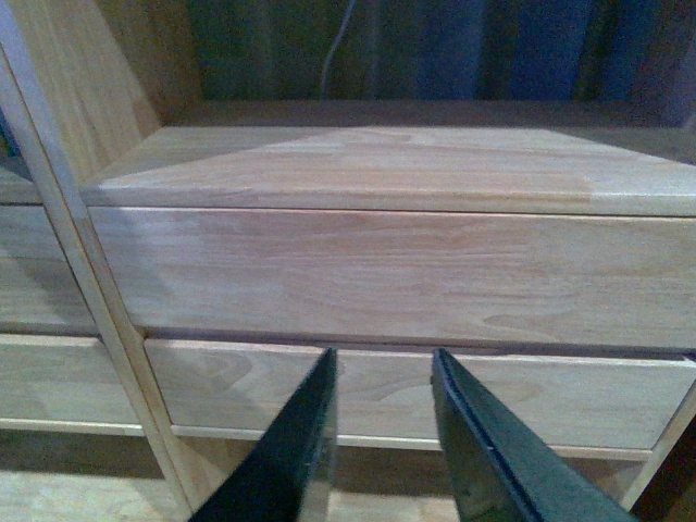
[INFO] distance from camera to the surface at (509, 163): 0.366 meters
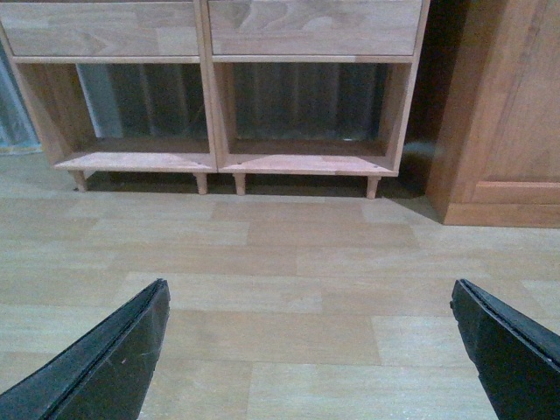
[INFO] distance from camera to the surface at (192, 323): 0.755 meters
